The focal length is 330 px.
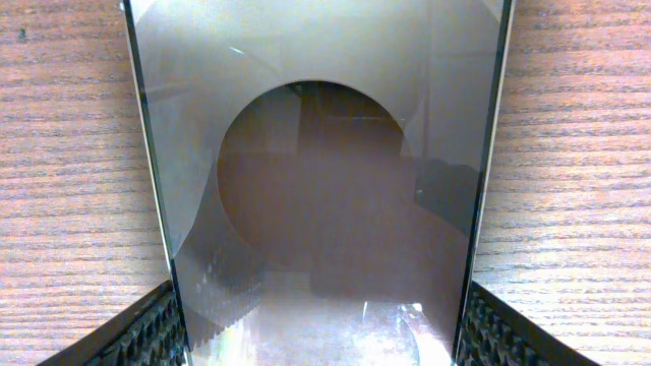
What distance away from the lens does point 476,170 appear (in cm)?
7.9

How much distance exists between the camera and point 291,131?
75mm

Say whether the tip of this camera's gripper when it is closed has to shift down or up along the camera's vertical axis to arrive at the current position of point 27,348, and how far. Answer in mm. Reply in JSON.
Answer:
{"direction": "down", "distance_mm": 20}

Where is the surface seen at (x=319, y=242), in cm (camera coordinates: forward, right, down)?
(8.3, -0.2, 1.5)

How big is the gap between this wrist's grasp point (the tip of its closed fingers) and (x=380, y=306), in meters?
0.017

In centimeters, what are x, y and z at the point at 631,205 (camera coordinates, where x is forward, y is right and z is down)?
(8.7, 8.1, 0.6)

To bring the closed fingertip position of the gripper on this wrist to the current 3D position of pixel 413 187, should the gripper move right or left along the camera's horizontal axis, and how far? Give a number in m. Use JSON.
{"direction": "right", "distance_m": 0.021}

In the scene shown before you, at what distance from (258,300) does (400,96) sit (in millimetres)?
63

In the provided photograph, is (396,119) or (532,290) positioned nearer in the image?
(396,119)

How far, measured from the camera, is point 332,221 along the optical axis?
81 millimetres

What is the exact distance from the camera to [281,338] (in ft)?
0.303

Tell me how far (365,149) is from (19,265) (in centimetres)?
10.8

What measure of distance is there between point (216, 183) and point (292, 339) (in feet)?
0.160

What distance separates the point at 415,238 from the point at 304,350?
0.149 feet

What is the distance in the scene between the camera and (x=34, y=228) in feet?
0.307

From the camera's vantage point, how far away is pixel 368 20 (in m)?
0.066

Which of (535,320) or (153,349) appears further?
(535,320)

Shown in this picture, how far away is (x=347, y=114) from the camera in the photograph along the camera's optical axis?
7.3 cm

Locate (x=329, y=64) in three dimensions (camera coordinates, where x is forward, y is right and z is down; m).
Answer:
(0.069, 0.000, -0.025)

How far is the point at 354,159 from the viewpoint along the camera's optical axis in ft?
0.251

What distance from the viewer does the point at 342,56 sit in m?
0.068

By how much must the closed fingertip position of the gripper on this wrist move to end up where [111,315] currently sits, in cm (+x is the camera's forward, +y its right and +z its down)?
(0.7, -6.7, 0.8)

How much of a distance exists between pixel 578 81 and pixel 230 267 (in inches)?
3.81

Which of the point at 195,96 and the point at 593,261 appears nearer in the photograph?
the point at 195,96

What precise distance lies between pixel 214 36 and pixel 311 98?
2.3 cm
